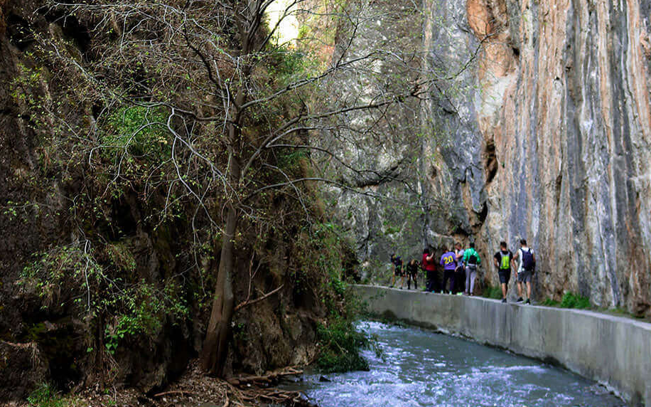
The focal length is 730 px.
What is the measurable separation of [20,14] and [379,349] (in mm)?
9136

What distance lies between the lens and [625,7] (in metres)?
13.4

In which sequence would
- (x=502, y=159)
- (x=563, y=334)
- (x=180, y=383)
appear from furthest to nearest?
(x=502, y=159) > (x=563, y=334) > (x=180, y=383)

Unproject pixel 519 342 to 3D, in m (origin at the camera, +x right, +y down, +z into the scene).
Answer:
(4.51, 3.24, 16.79)

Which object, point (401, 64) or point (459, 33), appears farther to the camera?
point (459, 33)

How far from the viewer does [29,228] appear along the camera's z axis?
7932mm

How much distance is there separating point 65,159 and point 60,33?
2.25 meters

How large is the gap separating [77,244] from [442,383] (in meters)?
7.38

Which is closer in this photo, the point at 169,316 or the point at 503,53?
the point at 169,316

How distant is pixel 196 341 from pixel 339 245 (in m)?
3.07

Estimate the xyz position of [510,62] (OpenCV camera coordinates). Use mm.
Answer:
(6535, -4952, 25587)

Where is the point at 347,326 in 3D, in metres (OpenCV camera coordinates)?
(0.44, 2.41, 14.26)

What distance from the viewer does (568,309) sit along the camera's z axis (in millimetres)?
14497

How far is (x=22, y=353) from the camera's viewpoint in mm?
7222

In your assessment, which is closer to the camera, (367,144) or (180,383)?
(180,383)

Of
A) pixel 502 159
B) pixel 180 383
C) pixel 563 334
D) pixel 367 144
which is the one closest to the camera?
pixel 180 383

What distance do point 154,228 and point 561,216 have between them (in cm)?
1214

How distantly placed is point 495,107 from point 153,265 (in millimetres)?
18404

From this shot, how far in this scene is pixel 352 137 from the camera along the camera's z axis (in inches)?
422

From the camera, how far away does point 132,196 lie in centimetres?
963

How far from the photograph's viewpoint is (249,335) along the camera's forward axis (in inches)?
457

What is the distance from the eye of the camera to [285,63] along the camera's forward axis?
12.2m

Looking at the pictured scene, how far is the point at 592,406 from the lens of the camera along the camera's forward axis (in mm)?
10751
